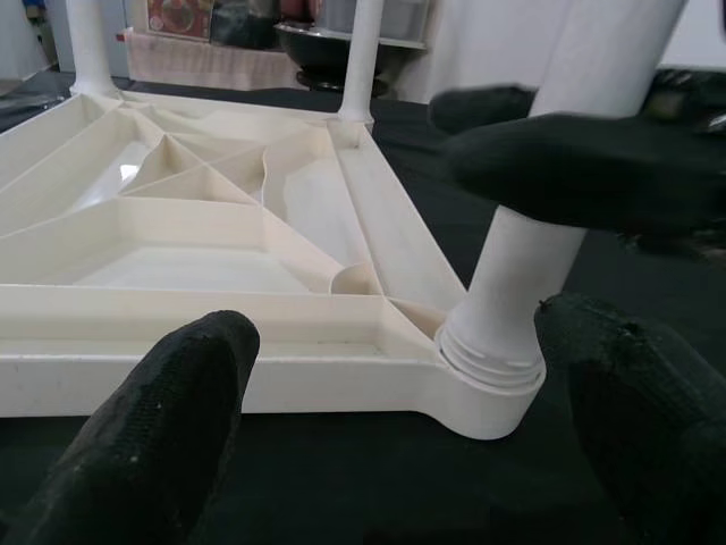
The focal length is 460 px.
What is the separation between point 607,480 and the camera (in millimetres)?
74

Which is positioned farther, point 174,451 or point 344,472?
point 344,472

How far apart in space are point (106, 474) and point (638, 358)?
75 mm

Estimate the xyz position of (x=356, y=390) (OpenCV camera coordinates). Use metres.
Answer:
(-0.005, 0.051, 0.203)

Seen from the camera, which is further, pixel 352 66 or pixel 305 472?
pixel 352 66

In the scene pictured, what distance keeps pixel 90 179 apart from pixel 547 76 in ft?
1.11

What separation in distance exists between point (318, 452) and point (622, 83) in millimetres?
178

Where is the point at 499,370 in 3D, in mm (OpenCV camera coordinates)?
(55, 42, 197)

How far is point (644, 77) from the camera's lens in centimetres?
14.5

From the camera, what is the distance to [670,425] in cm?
6.3

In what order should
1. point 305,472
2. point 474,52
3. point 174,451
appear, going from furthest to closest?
1. point 474,52
2. point 305,472
3. point 174,451

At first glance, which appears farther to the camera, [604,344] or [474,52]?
[474,52]

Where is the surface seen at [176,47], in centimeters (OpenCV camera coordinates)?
(-51.2, -59.7, 124.2)

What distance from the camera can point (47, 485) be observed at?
2.17 inches

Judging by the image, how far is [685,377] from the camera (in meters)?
0.07

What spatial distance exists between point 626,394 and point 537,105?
11.9 centimetres

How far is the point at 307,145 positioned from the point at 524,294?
1.222 feet

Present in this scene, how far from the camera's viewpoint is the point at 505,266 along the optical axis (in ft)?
0.60

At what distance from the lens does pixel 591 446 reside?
3.08 inches

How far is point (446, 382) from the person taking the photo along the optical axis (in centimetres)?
20.5

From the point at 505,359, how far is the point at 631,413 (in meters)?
0.13

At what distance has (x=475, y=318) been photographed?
0.20 m

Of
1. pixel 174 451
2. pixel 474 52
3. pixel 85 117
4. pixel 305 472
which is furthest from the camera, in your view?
pixel 474 52
